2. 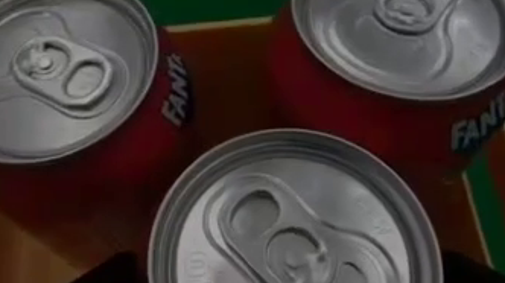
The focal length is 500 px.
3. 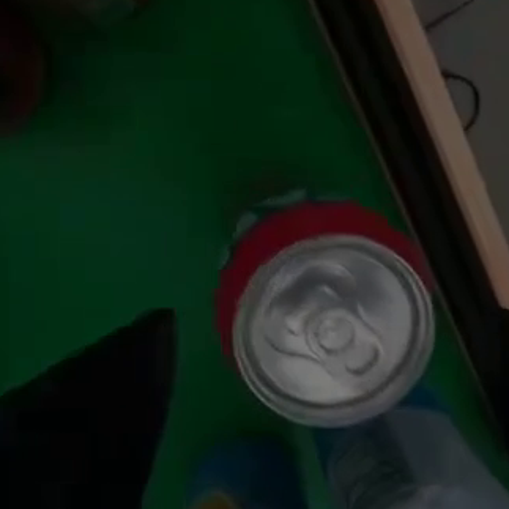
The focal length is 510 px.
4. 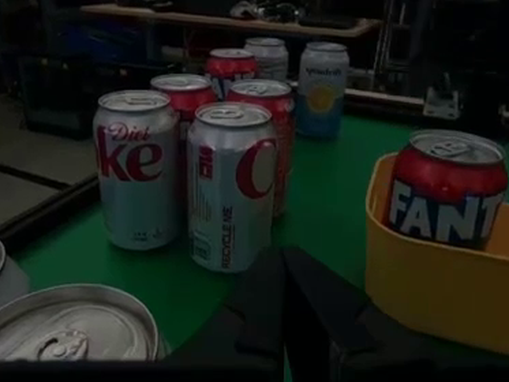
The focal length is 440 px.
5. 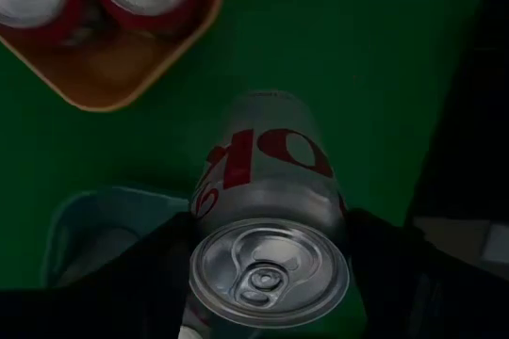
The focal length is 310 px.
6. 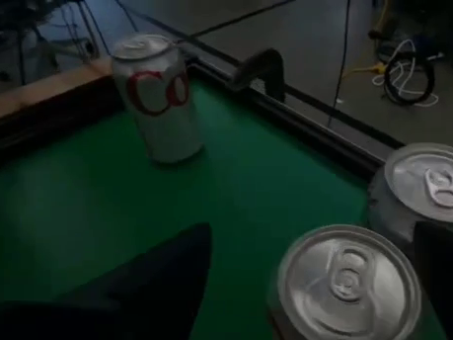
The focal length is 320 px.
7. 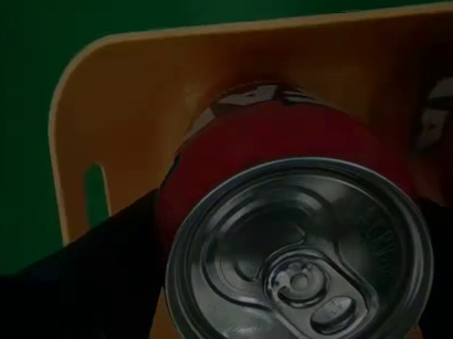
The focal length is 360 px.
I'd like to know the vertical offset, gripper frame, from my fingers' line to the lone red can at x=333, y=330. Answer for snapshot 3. 0.6 inches down in the tool frame.
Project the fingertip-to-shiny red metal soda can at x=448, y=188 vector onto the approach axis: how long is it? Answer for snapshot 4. Estimated 5.7 inches.
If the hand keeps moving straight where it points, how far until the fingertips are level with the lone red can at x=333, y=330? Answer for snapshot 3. About 1.1 inches, forward only.
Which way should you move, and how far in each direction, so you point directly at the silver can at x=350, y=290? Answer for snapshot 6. You'd go 0.7 inches to the right and 1.0 inches down.
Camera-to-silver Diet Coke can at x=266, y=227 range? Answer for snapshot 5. 3.7 inches or so.
